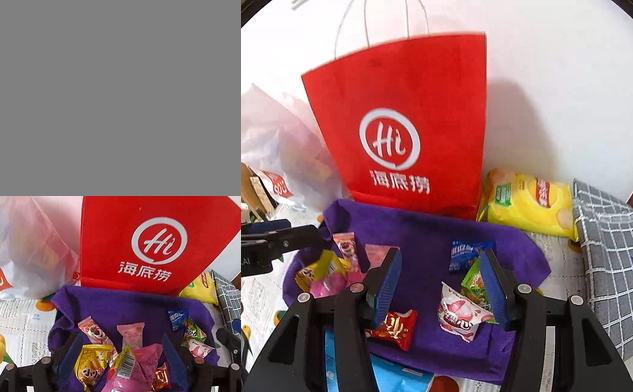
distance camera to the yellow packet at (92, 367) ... 161 millimetres
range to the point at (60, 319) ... 205 millimetres
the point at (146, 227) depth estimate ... 158 millimetres
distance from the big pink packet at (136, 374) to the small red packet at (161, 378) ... 79 millimetres
